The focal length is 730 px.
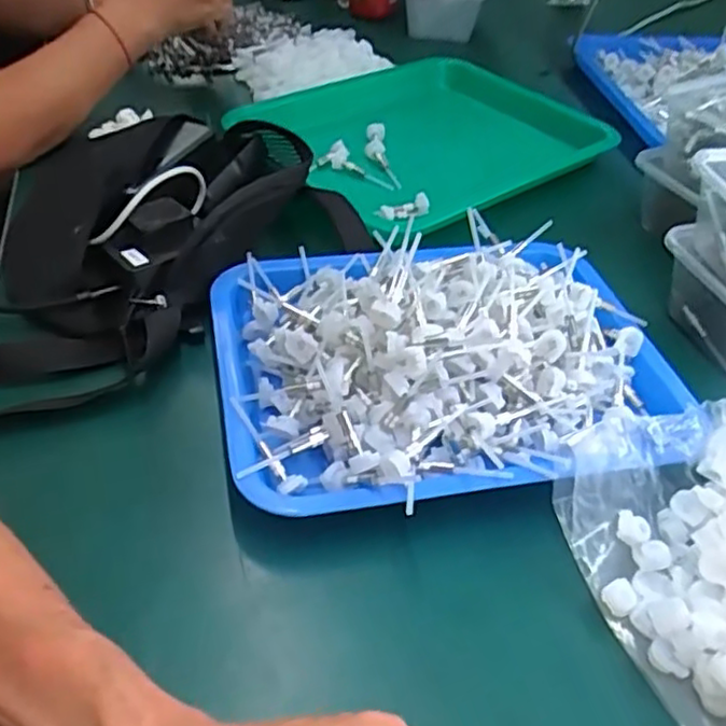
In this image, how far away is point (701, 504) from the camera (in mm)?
396

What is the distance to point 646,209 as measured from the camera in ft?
2.16

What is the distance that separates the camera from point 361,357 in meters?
0.43

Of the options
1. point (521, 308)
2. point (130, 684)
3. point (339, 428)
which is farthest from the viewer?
point (521, 308)

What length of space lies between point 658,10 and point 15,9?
0.98 metres

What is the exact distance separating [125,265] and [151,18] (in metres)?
0.33

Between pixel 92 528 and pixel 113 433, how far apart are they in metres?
0.06

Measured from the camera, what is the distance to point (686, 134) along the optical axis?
0.60 meters

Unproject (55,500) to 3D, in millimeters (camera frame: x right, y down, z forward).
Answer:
(-171, 76, 404)

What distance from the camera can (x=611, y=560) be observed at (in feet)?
1.25

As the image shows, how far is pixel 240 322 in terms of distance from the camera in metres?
0.50

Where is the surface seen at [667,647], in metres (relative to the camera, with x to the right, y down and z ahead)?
(0.146, 0.137, 0.349)

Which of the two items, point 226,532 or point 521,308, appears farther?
point 521,308

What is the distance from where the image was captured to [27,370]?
0.46 m

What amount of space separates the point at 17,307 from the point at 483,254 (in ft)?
1.04

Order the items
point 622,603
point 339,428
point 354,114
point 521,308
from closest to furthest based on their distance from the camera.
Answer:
point 622,603, point 339,428, point 521,308, point 354,114

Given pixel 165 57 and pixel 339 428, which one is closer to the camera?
pixel 339 428

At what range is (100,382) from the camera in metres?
0.46

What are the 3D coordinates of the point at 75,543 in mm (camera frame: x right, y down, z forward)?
(-155, 97, 392)

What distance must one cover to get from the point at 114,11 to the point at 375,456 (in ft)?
1.85

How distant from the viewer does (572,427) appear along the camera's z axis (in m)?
0.44

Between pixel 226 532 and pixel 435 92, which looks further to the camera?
pixel 435 92

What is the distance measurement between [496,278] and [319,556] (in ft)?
0.67
